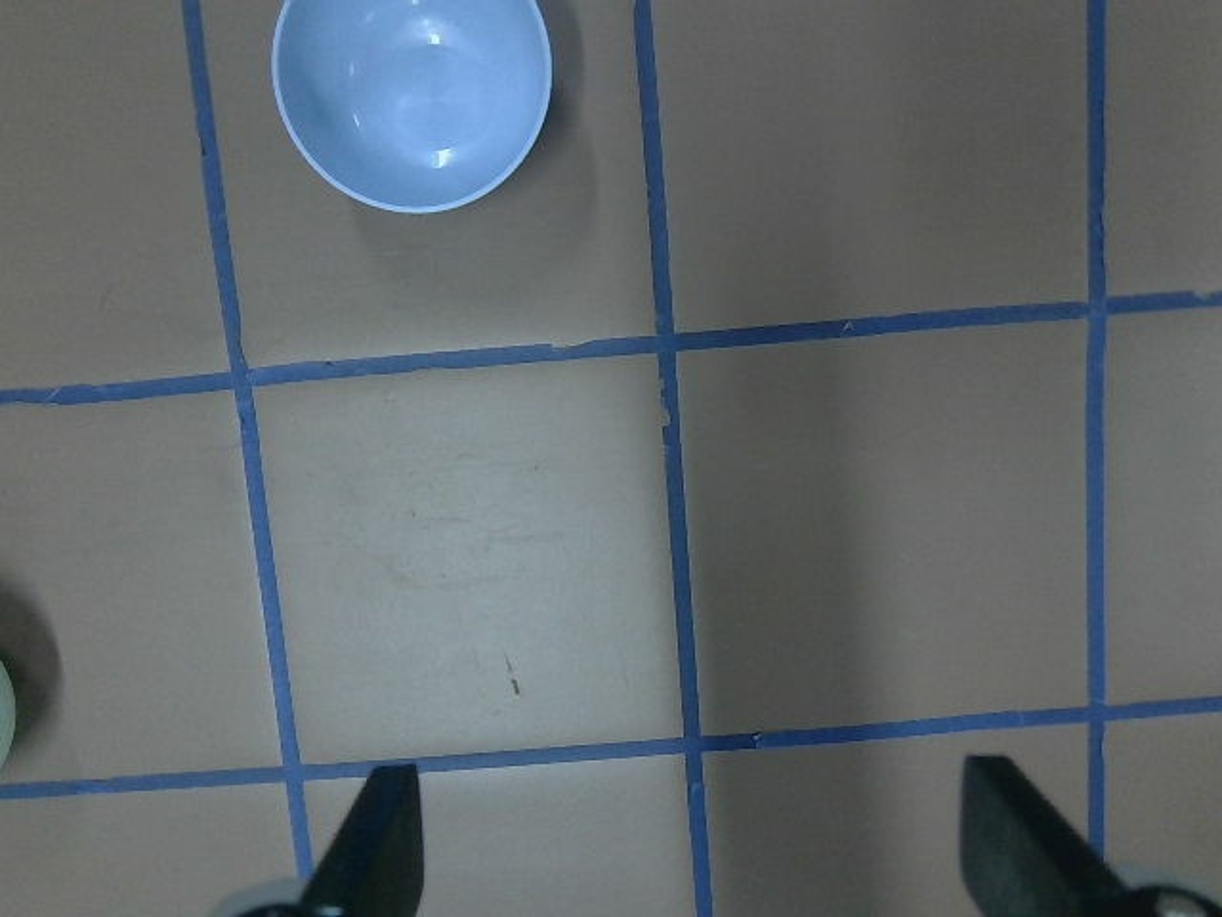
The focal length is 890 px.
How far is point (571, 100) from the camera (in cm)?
48.1
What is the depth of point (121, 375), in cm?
50.3
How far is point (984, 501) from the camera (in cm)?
51.2
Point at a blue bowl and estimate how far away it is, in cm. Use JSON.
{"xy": [413, 100], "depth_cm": 47.2}
